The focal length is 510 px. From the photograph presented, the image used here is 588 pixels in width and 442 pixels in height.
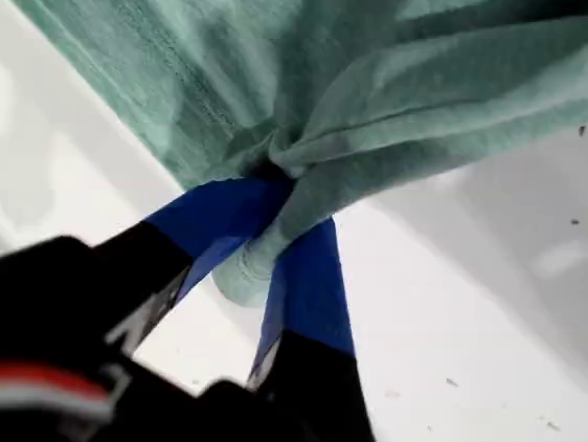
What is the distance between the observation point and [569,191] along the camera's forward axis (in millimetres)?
127

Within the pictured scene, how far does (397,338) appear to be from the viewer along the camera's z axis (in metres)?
0.188

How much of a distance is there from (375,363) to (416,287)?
0.047 m

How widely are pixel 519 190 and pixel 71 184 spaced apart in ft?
0.654

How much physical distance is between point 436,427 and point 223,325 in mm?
109

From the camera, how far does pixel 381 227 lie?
16.4 centimetres

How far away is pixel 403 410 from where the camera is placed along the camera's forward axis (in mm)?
208

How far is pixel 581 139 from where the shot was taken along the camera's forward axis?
0.120m

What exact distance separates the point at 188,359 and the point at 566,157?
23.2 cm

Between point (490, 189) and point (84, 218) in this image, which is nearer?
point (490, 189)

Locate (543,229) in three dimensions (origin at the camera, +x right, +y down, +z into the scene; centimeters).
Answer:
(6.5, 0.2, 13.6)

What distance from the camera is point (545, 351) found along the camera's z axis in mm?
159

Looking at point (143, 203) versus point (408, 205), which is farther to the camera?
point (143, 203)

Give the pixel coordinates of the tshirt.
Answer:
(397,76)

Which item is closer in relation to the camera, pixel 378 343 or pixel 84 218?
pixel 378 343

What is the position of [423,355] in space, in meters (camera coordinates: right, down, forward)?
(0.047, 0.049, 0.186)

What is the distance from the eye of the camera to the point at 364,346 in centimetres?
20.0

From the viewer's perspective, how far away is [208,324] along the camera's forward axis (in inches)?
10.33
